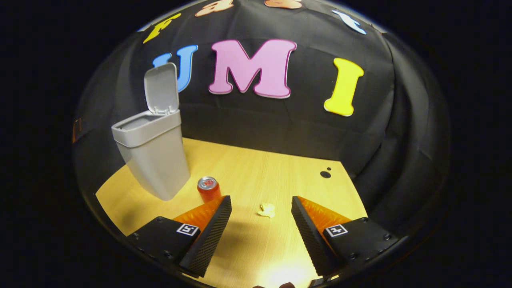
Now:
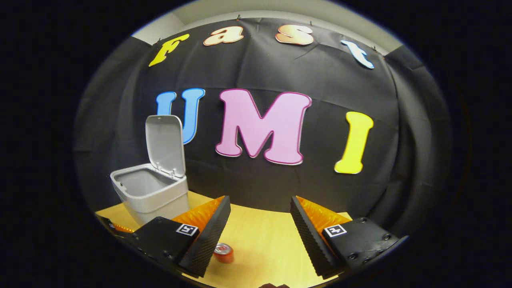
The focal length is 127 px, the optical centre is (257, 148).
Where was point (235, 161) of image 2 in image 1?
[227, 99]
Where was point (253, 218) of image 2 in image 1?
[247, 157]
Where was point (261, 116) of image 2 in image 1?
[250, 57]
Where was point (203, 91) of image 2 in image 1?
[196, 46]
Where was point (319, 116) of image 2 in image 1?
[305, 58]
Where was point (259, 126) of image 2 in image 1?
[247, 65]
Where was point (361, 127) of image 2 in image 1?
[350, 72]
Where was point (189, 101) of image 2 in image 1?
[183, 57]
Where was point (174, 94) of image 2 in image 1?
[169, 54]
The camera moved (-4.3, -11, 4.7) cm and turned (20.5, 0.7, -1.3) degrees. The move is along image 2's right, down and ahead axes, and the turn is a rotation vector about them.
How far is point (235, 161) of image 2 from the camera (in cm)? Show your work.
In image 1: (227, 99)
Lens distortion: too large to triangulate
Depth by eye ≈ 50.1 cm
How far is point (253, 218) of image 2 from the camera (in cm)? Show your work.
In image 1: (247, 157)
Lens distortion: too large to triangulate
Depth by eye ≈ 51.3 cm
